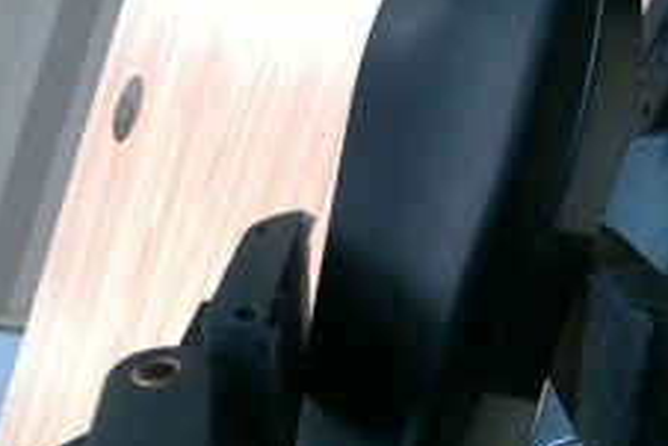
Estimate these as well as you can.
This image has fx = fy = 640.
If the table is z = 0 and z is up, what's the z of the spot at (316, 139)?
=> Approx. 0.0in.
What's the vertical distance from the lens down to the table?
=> Approx. 6.2in.
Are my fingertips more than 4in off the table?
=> No.
